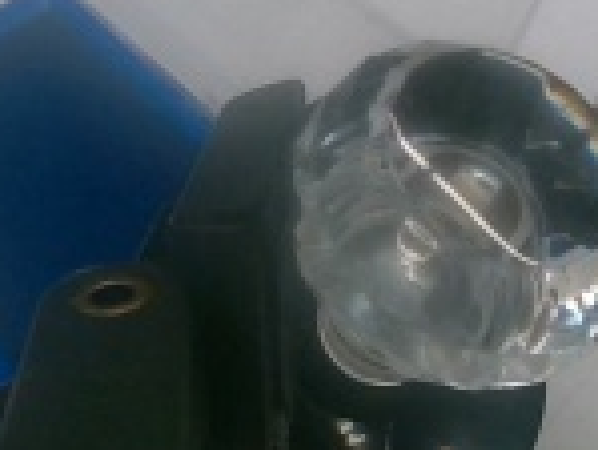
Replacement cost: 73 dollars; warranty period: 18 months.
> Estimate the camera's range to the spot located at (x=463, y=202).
8.2 cm
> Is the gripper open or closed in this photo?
It cannot be determined clearly.
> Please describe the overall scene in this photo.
A clear, faceted object resembling glass is on the right, beside dark parts that may belong to a gripper. A blue object lies at the upper left, and a pale surface with faint lines is visible in the background. The image is somewhat blurry.
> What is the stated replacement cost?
73 dollars.
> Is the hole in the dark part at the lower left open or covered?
It appears open.
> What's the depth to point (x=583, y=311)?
8.1 cm
